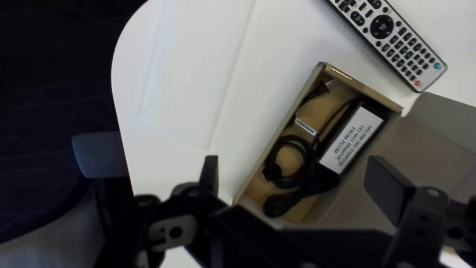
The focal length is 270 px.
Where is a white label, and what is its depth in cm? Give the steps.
Pixel: (364, 123)
Edges: (329, 168), (372, 113)
Size in pixels = √((372 − 329)² + (168 − 113)²) = 70 px
Physical size ≈ 9.7 cm
Depth = focal length × physical size / size in pixels = 270 × 9.7 / 70 = 37.4 cm
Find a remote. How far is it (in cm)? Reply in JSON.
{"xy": [374, 19], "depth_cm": 35.2}
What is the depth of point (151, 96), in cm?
41.8
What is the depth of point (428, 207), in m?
0.10
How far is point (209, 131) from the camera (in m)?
0.43
